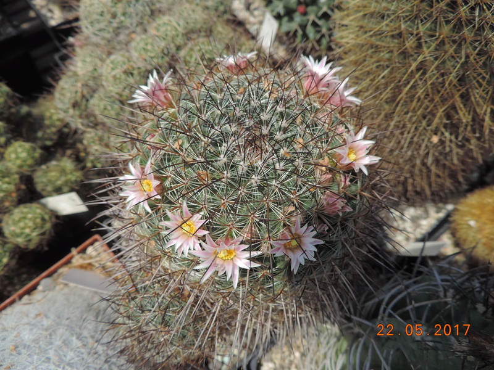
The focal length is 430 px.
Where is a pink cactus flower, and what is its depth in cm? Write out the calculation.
Location: (225, 258)
Opposite edges: (191, 253), (260, 265)
Size in pixels = sqrt((260 - 191)^2 + (265 - 253)^2) = 70 px
Physical size ≈ 1.9 cm
Depth = focal length * physical size / size in pixels = 430 * 1.9 / 70 = 11.7 cm
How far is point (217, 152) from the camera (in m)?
0.127
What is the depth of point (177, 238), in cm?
12.2
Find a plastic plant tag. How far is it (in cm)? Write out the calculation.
Location: (88, 280)
Opposite edges: (63, 275), (115, 287)
Size in pixels = sqrt((115 - 63)^2 + (287 - 275)^2) = 53 px
Physical size ≈ 2.2 cm
Depth = focal length * physical size / size in pixels = 430 * 2.2 / 53 = 17.8 cm
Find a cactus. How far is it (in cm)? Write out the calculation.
Location: (73, 99)
Opposite edges: (67, 69), (78, 127)
Size in pixels = sqrt((78 - 67)^2 + (127 - 69)^2) = 59 px
Physical size ≈ 3.0 cm
Depth = focal length * physical size / size in pixels = 430 * 3.0 / 59 = 21.9 cm
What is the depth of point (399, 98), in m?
0.173
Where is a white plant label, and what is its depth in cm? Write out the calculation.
Location: (65, 204)
Opposite edges: (39, 201), (88, 208)
Size in pixels = sqrt((88 - 39)^2 + (208 - 201)^2) = 49 px
Physical size ≈ 2.2 cm
Depth = focal length * physical size / size in pixels = 430 * 2.2 / 49 = 19.3 cm
